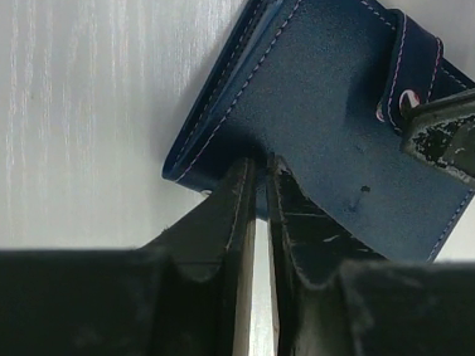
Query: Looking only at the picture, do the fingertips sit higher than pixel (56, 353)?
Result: Yes.
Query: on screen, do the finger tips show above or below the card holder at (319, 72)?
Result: Below.
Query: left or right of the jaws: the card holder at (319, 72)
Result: Right.
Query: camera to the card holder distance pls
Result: 15.3 cm.
